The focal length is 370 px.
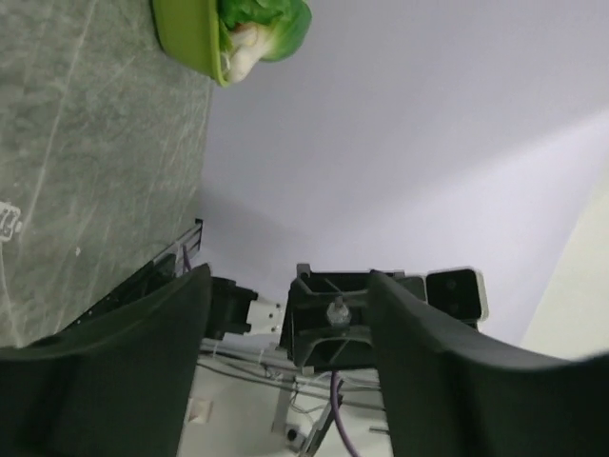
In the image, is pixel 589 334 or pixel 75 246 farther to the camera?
pixel 589 334

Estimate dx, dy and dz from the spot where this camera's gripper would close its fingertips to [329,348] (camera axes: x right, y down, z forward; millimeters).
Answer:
(24, 63, 105)

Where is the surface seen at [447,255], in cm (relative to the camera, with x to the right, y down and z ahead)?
(32.7, 5.6, 84.1)

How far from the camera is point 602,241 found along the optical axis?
2.696ft

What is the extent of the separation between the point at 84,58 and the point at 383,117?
57.8 centimetres

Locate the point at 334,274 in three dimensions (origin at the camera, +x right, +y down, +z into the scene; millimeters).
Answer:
(24, 33, 283)

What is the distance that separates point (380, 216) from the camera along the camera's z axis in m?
0.82

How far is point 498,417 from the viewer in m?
0.06

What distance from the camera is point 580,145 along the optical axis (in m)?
0.76

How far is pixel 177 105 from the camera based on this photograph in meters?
0.54

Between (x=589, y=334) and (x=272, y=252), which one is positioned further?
(x=589, y=334)

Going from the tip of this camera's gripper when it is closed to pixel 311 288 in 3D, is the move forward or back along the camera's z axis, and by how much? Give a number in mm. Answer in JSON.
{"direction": "forward", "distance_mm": 119}

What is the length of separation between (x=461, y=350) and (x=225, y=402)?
948mm

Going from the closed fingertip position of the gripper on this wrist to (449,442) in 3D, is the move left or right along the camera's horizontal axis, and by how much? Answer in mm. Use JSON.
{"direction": "right", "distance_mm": 34}

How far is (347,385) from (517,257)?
48.3 centimetres

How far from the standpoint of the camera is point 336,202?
811mm

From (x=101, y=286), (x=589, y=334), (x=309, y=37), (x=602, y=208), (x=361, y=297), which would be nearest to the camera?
(x=361, y=297)

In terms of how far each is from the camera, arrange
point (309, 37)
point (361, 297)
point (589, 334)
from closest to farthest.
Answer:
point (361, 297), point (309, 37), point (589, 334)

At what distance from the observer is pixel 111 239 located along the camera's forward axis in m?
0.42

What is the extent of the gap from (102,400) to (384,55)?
0.79 meters

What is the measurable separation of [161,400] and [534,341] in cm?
105.0

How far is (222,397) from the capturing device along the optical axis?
90.1 centimetres

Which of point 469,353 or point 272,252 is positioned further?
point 272,252

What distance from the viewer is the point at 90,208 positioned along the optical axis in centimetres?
36.1

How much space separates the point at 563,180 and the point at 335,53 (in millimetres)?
547

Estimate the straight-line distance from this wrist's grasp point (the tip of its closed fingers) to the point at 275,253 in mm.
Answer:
703

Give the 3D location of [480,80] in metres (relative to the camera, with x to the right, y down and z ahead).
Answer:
(0.352, -0.299, 0.735)
